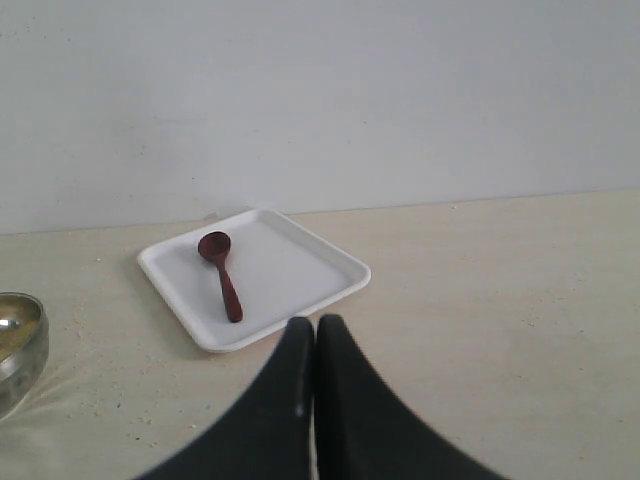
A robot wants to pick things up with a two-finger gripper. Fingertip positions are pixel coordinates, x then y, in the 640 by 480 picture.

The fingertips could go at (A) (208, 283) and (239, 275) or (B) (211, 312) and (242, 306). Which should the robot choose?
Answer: A

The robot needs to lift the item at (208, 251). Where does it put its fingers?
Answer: [[208, 279], [236, 273]]

